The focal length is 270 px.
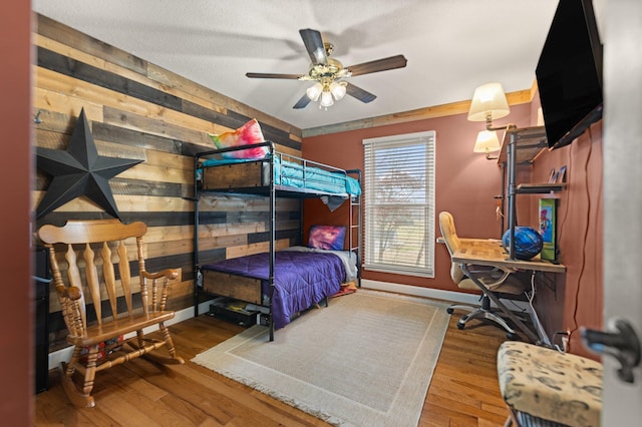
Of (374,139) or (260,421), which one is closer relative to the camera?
(260,421)

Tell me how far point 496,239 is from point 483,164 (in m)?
0.88

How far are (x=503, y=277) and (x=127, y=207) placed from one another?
3195 millimetres

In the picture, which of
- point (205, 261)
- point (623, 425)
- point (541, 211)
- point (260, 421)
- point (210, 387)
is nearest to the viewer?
point (623, 425)

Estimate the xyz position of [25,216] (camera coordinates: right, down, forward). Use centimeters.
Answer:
(-47, 0, 42)

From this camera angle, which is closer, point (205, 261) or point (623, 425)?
point (623, 425)

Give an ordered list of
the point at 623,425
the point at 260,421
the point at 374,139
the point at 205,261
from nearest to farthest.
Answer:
1. the point at 623,425
2. the point at 260,421
3. the point at 205,261
4. the point at 374,139

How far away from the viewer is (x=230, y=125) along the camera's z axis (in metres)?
3.21

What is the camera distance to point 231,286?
247cm

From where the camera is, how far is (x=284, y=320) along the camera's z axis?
2.31 meters

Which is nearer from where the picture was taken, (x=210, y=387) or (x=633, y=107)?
(x=633, y=107)

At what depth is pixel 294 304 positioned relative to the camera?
8.18ft

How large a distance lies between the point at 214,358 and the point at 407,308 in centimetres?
204

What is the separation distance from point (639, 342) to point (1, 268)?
0.93 metres

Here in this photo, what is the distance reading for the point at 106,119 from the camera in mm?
2150

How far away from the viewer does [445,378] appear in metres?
1.77

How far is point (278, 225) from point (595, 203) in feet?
11.0

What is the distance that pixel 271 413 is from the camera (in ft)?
4.79

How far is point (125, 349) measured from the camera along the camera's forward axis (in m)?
2.08

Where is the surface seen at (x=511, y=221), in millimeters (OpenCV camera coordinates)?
(1305, 52, 1837)

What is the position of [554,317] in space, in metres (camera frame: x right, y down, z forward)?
(1.71, 0.76, 1.96)

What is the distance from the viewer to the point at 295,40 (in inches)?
82.9

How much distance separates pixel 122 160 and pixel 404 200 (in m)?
3.11
